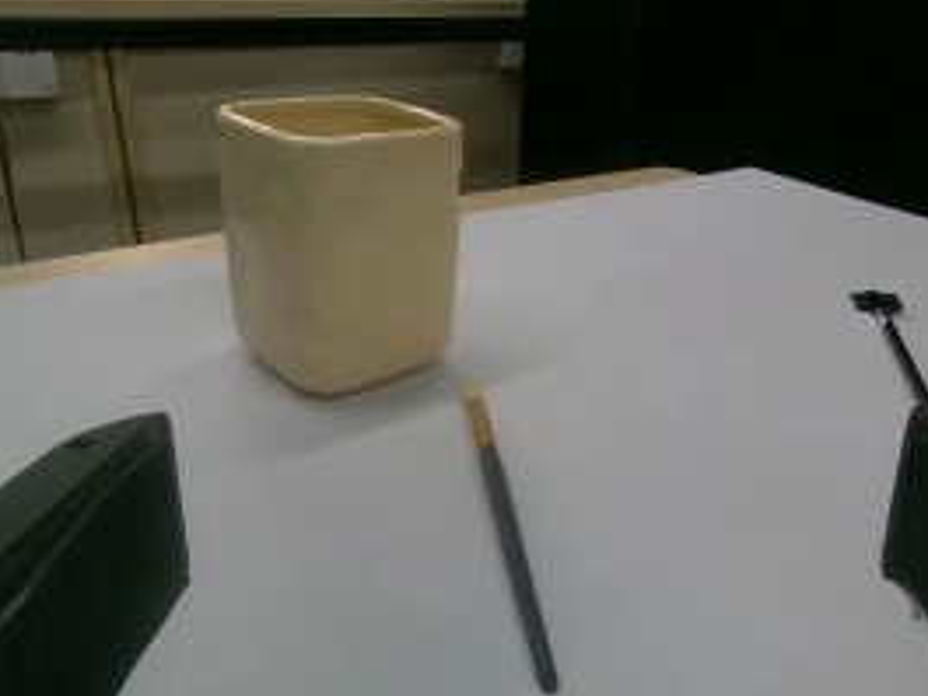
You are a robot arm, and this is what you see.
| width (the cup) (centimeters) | 9.8 |
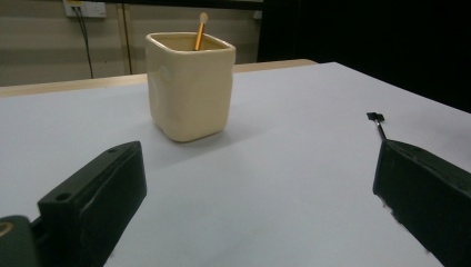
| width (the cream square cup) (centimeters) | 9.6 |
